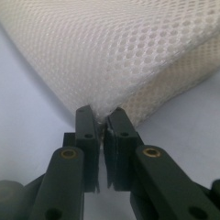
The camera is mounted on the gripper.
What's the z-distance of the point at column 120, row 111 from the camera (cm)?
I'd say 10.5 centimetres.

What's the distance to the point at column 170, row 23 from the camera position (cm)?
Somewhere near 9.8 centimetres.

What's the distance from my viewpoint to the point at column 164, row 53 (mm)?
Somewhere near 95 millimetres.

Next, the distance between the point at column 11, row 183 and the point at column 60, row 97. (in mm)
Just about 92 millimetres.

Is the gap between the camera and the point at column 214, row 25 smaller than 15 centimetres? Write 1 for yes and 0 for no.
1

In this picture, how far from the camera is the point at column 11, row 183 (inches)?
Roughly 2.2 inches.

